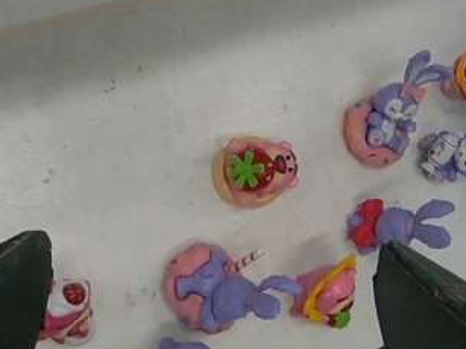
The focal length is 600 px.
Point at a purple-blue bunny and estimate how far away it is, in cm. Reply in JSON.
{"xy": [396, 102], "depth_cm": 47.5}
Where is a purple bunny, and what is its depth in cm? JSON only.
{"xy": [377, 226], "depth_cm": 46.6}
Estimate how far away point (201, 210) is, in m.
0.44
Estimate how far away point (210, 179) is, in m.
0.45
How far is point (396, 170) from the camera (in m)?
0.53
